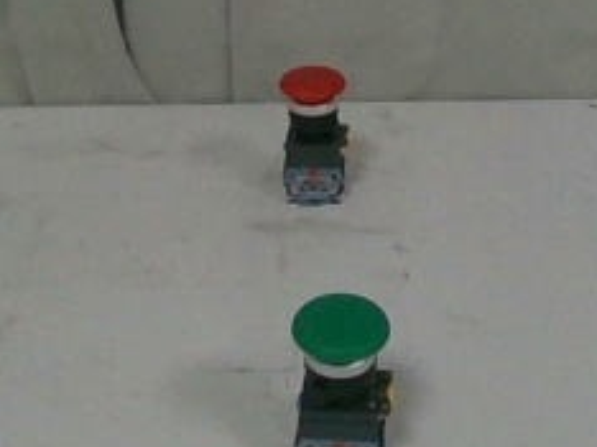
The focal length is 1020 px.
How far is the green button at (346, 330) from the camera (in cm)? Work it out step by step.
True size ~ 3.7 cm
Endpoints: (292, 330), (389, 330)
Size in the image = 389 - 292 = 97 px
Distance = focal length * true size / size in the image = 1020 * 3.7 / 97 = 38.9 cm
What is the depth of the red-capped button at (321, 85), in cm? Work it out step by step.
True size ~ 3.6 cm
Endpoints: (281, 85), (345, 85)
Size in the image = 345 - 281 = 64 px
Distance = focal length * true size / size in the image = 1020 * 3.6 / 64 = 57.4 cm
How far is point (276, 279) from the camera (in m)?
0.55
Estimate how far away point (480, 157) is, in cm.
64.7
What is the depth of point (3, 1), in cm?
67.1
